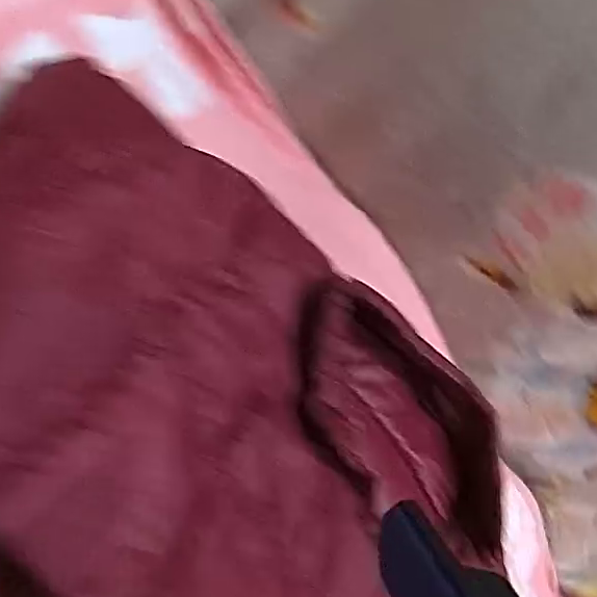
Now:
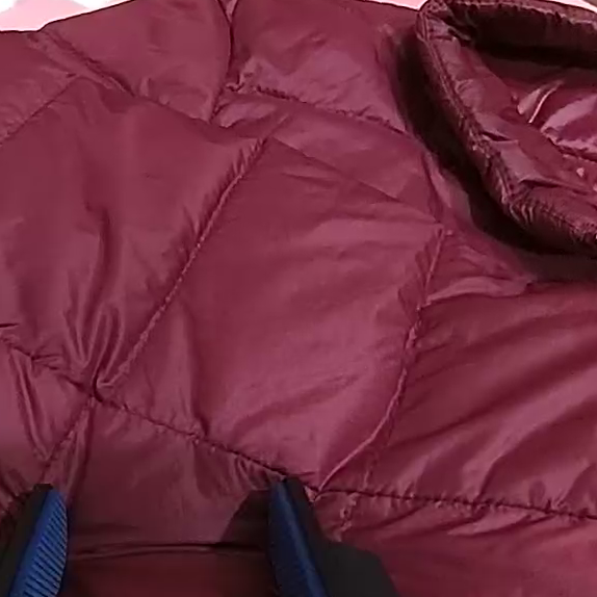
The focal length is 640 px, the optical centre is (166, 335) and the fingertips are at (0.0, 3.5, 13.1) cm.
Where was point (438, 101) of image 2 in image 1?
[313, 336]
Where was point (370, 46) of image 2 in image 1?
[302, 278]
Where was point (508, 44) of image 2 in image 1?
[366, 324]
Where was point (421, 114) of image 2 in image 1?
[301, 336]
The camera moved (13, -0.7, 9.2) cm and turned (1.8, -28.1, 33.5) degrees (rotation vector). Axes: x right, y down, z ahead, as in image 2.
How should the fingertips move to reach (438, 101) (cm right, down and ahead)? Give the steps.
Same point in image 1: (313, 336)
Lens distortion: too large to triangulate
Estimated depth ~ 17.8 cm
Right of the camera ~ 8.5 cm
Down from the camera ~ -7.4 cm
Offset = (right, down, depth) - fingertips = (8.5, -7.4, 17.8) - (0.0, 3.5, 13.1) = (8.5, -10.9, 4.7) cm
Would closing now pinch that exact spot? no
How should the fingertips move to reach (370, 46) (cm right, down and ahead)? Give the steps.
Same point in image 1: (302, 278)
Lens distortion: too large to triangulate
Estimated depth ~ 19.4 cm
Right of the camera ~ 6.9 cm
Down from the camera ~ -9.9 cm
Offset = (right, down, depth) - fingertips = (6.9, -9.9, 19.4) - (0.0, 3.5, 13.1) = (6.9, -13.4, 6.3) cm
Would closing now pinch that exact spot? no
